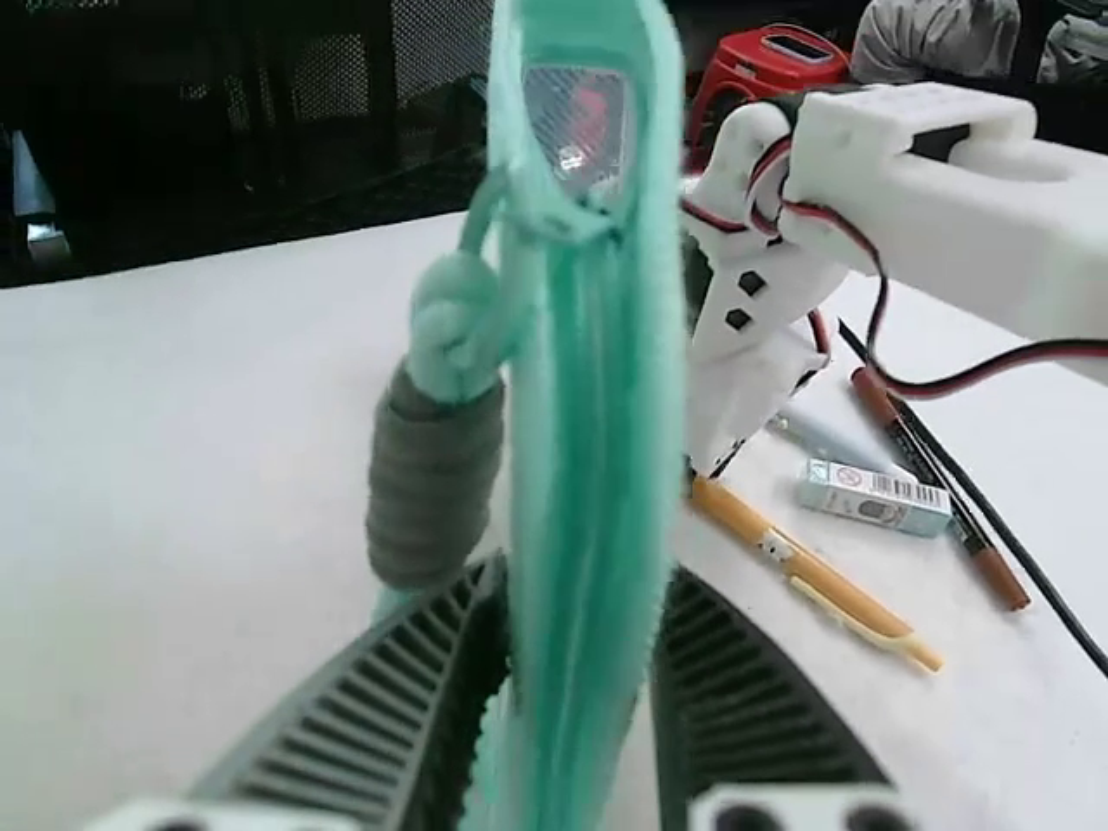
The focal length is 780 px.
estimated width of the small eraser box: 23 millimetres
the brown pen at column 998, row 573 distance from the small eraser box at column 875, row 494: 55 millimetres
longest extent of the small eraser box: 62 millimetres
